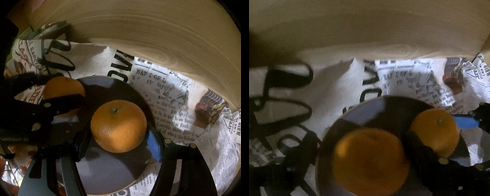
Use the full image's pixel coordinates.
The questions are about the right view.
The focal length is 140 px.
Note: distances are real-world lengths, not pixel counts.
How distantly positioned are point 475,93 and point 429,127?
248 mm

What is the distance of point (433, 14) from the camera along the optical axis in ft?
0.553

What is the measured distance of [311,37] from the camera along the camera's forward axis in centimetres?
14.6

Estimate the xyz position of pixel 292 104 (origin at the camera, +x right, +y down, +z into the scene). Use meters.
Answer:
(-0.069, 0.006, 0.109)

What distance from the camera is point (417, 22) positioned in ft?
0.574

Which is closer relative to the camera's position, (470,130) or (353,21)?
(353,21)

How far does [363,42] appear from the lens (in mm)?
179

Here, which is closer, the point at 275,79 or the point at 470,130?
the point at 275,79

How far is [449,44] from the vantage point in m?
0.232

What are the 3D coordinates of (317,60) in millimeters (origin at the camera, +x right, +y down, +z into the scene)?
(-71, -52, 176)

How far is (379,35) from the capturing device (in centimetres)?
17.8

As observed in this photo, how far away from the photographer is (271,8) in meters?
0.096

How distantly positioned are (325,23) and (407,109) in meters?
0.153

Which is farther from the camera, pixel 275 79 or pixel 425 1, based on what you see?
pixel 425 1

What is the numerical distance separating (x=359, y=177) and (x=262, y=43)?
17.8 centimetres

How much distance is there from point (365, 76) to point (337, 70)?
49 mm

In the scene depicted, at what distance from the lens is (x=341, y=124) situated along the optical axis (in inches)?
6.02
